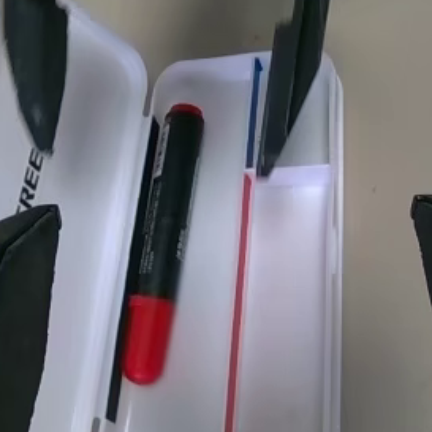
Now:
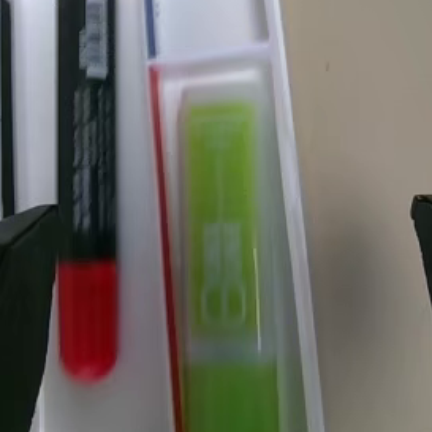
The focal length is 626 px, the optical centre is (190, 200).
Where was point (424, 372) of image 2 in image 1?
[422, 412]
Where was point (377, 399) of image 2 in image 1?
[383, 428]
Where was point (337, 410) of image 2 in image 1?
out of view
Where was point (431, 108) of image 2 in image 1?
out of view
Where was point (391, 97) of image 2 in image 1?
hidden
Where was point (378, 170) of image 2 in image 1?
[402, 260]
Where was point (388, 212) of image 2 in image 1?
[406, 291]
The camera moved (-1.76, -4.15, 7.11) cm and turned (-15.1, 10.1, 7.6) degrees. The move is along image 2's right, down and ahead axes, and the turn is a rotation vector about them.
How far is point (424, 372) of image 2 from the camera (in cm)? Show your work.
Match in image 1: (422, 412)
Lens distortion: small
Without the rotation = (422, 412) rotated by (15.1, -10.1, -7.6) degrees = (308, 212)
Shift in y = 212 - 372 = -160 px
Pixels from centre = 212 - 200 = 12 px
Depth = (focal length * move down - pixels from centre * move ahead) / shift = (626 * (-4.15) - 12 * 7.11) / (-160) = (-2597.9 - 85.32) / (-160) = -2683.22 / (-160) = 16.8 cm
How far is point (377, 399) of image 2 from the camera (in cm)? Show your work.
Match in image 1: (383, 428)
Lens distortion: small
Without the rotation = (383, 428) rotated by (15.1, -10.1, -7.6) degrees = (275, 231)
Shift in y = 231 - 399 = -168 px
Pixels from centre = 231 - 200 = 31 px
Depth = (focal length * move down - pixels from centre * move ahead) / shift = (626 * (-4.15) - 31 * 7.11) / (-168) = (-2597.9 - 220.41) / (-168) = -2818.31 / (-168) = 16.8 cm
